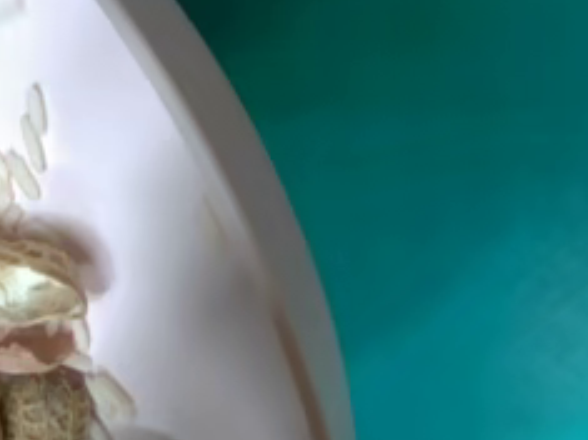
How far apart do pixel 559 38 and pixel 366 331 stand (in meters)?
0.10

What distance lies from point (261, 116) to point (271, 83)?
0.033ft

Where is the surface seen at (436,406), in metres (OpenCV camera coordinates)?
(0.043, 0.056, 0.243)

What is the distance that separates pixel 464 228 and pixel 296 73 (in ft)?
0.20

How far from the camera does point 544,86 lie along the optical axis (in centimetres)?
19.0

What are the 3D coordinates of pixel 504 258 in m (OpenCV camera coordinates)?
(0.056, 0.010, 0.213)

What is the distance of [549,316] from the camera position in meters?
0.22

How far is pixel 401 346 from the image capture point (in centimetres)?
23.8

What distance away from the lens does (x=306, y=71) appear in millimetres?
211

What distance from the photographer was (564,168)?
196 millimetres

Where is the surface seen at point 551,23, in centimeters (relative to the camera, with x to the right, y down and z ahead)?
(6.0, -4.5, 18.3)

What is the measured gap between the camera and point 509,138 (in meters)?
0.20

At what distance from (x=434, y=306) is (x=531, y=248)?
0.03 meters

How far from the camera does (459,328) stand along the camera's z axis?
228 millimetres

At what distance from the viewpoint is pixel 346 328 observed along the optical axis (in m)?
0.24

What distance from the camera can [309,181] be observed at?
22.5 centimetres
